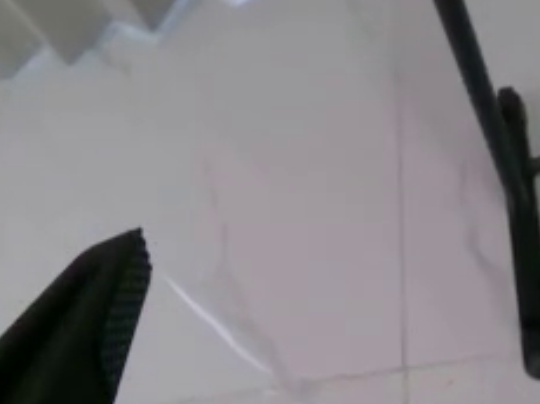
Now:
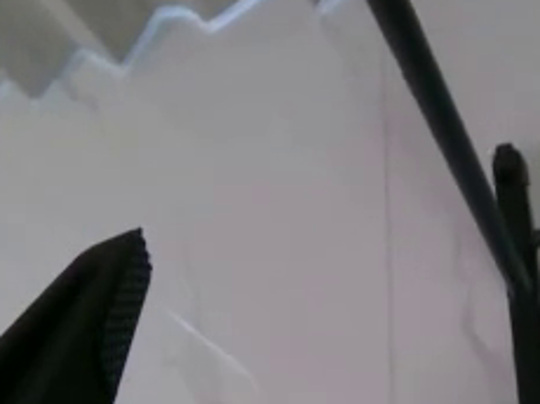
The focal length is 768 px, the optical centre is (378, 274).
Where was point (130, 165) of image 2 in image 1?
[160, 121]
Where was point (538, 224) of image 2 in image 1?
[535, 154]
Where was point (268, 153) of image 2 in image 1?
[289, 107]
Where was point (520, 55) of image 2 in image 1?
[519, 17]
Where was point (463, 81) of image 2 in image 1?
hidden
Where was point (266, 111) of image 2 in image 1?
[287, 71]
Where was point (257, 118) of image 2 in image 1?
[279, 77]
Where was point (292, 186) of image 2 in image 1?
[311, 133]
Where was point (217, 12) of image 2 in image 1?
out of view
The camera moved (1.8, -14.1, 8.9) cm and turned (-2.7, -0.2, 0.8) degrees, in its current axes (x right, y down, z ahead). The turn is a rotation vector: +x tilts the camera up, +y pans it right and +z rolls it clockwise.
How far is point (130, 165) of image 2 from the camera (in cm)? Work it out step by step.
In image 1: (160, 121)
Lens distortion: small
Corrected for the turn = (160, 121) rotated by (2.7, 0.2, -0.8) degrees = (158, 86)
Shift in y = 86 - 165 = -79 px
Pixels from centre = 86 - 274 = -188 px
Depth = (focal length * move down - pixels from centre * move ahead) / shift = (768 * (-14.1) - (-188) * 8.9) / (-79) = (-10828.8 - (-1673.2)) / (-79) = -9155.6 / (-79) = 115.9 cm
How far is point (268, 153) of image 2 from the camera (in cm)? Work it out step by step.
In image 1: (289, 107)
Lens distortion: small
Corrected for the turn = (289, 107) rotated by (2.7, 0.2, -0.8) degrees = (288, 70)
Shift in y = 70 - 153 = -83 px
Pixels from centre = 70 - 274 = -204 px
Depth = (focal length * move down - pixels from centre * move ahead) / shift = (768 * (-14.1) - (-204) * 8.9) / (-83) = (-10828.8 - (-1815.6)) / (-83) = -9013.2 / (-83) = 108.6 cm
